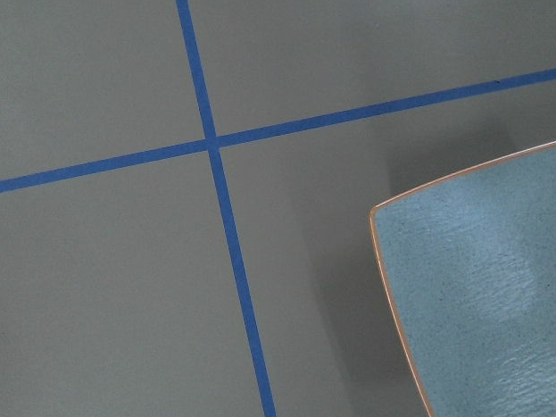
In camera coordinates, the surface at (410, 97) has a depth of 382 millimeters.
From the lens, the surface at (43, 336) is about 361 millimeters away.
The estimated depth of the surface at (276, 268) from the camera is 373 millimeters.
Measured from the camera, the surface at (308, 8) is 379 millimeters away.
As the crow flies, the surface at (385, 269) to the surface at (308, 8) is 244 millimeters.
A straight line from the surface at (29, 387) to the surface at (276, 268) would be 239 millimeters long.
